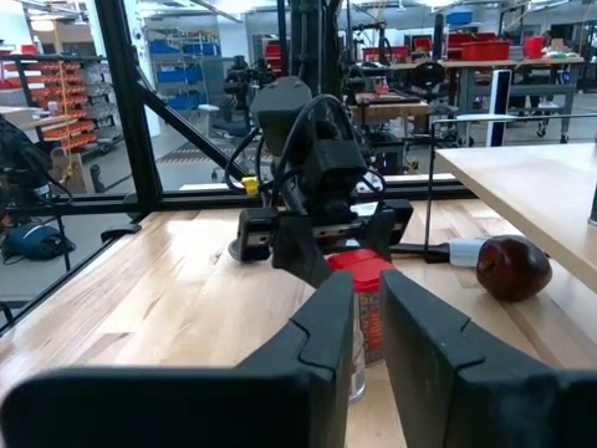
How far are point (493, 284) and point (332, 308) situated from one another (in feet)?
1.28

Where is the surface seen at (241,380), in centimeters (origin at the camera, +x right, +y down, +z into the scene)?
(-0.5, 1.4, 3.6)

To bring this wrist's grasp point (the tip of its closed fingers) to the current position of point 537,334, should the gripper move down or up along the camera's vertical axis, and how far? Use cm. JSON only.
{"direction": "down", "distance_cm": 8.6}

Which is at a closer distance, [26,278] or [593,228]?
[593,228]

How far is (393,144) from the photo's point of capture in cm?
273.4

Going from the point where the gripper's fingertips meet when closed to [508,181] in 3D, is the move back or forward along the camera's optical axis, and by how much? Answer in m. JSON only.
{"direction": "forward", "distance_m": 0.215}

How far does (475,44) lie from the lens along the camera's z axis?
415.9 cm

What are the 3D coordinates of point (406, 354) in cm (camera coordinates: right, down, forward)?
(2.2, 2.6, 8.0)

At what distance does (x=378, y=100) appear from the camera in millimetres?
2358

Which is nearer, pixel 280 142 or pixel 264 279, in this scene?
pixel 280 142

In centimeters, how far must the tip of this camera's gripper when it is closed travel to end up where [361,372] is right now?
23.9

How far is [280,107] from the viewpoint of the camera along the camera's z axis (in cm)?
39.4

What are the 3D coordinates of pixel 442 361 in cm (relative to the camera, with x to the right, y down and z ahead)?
(2.3, 2.2, 6.2)

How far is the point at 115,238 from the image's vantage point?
2.220 ft

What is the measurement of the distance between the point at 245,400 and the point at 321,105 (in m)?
0.39

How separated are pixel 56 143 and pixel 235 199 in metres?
3.50

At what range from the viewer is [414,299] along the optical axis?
0.08 metres

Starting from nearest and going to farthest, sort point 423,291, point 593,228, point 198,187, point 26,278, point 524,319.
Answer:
point 423,291 → point 593,228 → point 524,319 → point 198,187 → point 26,278

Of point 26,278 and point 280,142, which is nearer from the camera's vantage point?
point 280,142

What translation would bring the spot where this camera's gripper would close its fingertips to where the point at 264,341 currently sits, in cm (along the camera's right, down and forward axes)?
(-5.0, 9.5, 28.4)

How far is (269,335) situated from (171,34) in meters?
4.78

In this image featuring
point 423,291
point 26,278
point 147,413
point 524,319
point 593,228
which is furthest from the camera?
point 26,278

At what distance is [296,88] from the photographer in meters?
0.41

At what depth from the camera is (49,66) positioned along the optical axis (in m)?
3.68

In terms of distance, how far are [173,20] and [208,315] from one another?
4757 mm

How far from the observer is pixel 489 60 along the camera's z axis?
4192 mm

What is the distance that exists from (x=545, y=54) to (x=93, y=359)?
4.96 m
